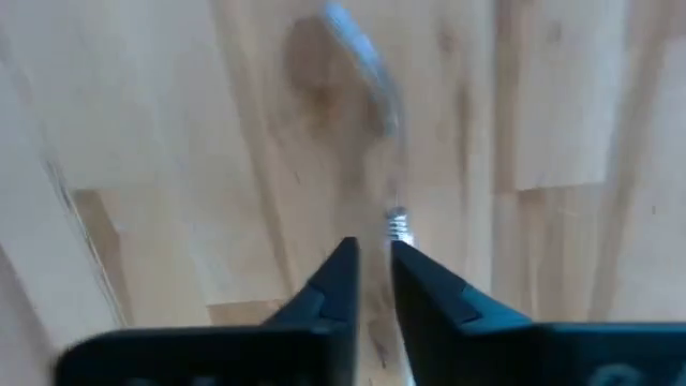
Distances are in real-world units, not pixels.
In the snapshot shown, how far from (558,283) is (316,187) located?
0.367 feet

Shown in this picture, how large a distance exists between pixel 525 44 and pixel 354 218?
88 mm

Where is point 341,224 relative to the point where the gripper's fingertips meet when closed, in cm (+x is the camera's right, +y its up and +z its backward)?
(-1.4, 0.5, -3.6)

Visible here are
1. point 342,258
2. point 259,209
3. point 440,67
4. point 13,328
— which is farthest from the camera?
point 13,328

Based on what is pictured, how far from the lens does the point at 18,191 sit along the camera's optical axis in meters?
0.148

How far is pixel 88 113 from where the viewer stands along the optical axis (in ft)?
0.442

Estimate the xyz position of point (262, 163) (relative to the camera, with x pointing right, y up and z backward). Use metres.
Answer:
(-0.034, 0.012, -0.138)

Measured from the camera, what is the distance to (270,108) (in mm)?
131

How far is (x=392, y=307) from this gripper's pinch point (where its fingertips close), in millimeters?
60

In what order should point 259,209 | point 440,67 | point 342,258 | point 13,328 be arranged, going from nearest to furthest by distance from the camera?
1. point 342,258
2. point 440,67
3. point 259,209
4. point 13,328

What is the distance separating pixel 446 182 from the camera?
137mm

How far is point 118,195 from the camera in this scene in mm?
147

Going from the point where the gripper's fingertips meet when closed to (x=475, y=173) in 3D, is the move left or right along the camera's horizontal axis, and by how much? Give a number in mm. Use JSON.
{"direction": "right", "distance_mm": 38}

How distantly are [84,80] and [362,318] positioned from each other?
15.0 centimetres

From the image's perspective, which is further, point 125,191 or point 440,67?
point 125,191

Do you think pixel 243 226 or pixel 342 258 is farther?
pixel 243 226

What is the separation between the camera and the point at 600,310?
0.153 meters

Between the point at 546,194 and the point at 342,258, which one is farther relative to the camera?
the point at 546,194

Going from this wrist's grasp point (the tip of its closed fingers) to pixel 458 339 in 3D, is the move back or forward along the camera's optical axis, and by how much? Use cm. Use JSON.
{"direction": "back", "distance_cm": 5.1}

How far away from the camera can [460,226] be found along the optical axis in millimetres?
143

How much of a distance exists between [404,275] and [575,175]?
3.59 inches

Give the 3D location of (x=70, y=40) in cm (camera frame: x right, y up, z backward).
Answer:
(-10.2, 5.6, -12.6)

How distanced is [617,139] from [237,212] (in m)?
0.150

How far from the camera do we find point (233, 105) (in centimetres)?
13.1

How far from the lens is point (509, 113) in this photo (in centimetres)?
12.6

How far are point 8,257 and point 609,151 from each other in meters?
0.262

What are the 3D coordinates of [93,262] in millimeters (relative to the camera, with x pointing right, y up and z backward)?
(-118, -32, -159)
